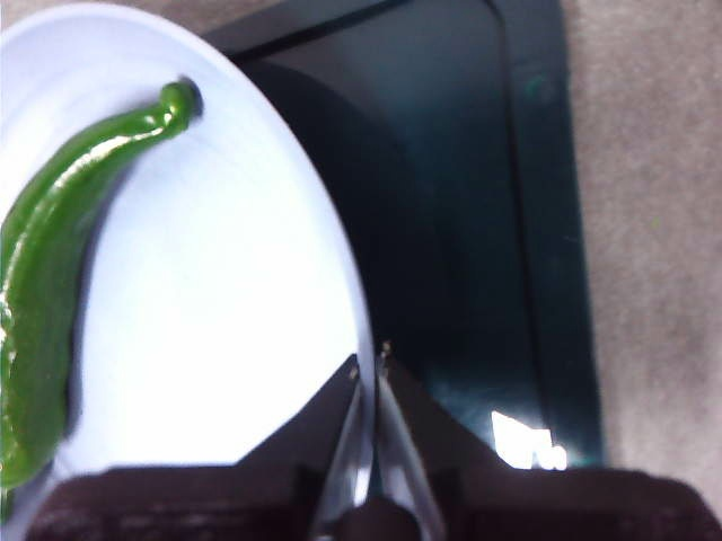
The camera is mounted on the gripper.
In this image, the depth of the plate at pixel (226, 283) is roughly sixteen centimetres.
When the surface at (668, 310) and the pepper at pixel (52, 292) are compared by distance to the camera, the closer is the surface at (668, 310).
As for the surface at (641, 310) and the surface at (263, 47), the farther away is the surface at (263, 47).
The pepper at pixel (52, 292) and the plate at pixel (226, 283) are six centimetres apart.
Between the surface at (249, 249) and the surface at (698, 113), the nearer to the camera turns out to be the surface at (698, 113).
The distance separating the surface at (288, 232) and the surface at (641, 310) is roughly nine centimetres.
